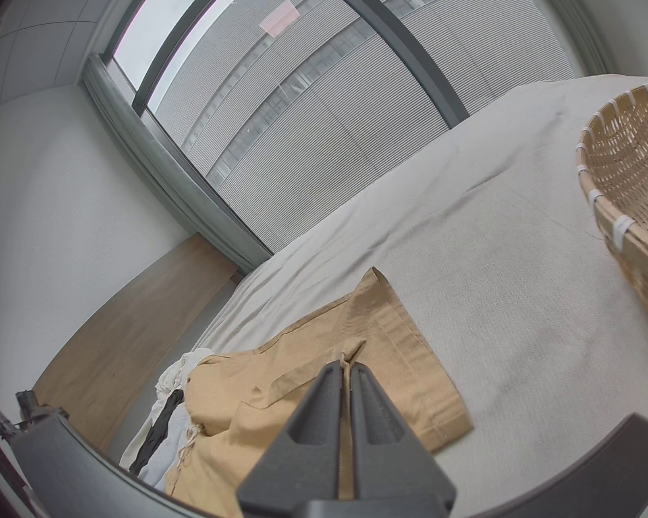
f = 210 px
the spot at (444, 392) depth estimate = 0.12 m
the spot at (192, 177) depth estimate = 1.22 m
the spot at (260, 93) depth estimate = 0.95 m
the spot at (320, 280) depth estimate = 0.45 m
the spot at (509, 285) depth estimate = 0.14 m
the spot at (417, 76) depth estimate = 0.73 m
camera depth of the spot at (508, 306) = 0.13 m
